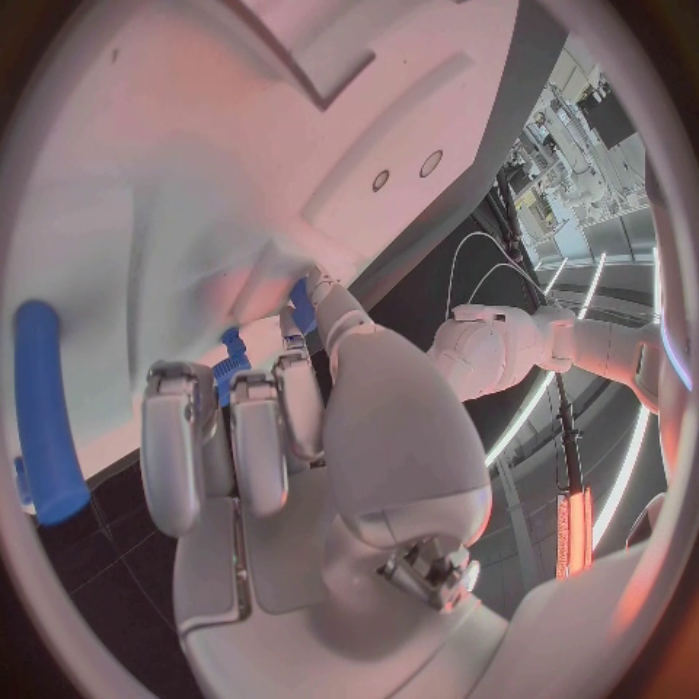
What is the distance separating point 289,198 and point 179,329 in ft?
0.26

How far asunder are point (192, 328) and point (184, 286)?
33 mm

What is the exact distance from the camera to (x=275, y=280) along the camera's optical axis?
114mm

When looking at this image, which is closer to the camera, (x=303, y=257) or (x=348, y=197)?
(x=348, y=197)

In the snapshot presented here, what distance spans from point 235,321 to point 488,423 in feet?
4.54

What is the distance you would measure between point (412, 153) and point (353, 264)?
0.11 meters

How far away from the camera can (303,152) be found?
6.1 cm

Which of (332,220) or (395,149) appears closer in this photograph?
(395,149)

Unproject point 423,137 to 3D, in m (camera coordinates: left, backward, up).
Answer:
(-0.045, -0.080, 0.095)

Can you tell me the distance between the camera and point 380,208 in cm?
12.7

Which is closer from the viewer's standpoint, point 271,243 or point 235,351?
point 271,243

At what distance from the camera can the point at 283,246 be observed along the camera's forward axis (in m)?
0.10

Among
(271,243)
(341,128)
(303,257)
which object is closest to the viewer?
(341,128)

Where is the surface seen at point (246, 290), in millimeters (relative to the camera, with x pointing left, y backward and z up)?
(57, -105, 28)

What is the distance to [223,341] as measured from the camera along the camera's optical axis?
0.420ft

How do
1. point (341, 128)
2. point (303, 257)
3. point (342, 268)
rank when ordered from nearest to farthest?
point (341, 128) < point (303, 257) < point (342, 268)

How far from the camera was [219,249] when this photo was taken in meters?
0.07

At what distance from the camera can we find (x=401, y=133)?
2.80 inches

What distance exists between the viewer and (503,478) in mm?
1850

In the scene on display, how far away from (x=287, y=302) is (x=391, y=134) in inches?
4.37

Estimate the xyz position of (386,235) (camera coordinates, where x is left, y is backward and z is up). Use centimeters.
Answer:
(-4.4, -18.3, 9.3)

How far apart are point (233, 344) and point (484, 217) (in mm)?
773

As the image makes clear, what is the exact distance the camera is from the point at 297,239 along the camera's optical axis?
104mm
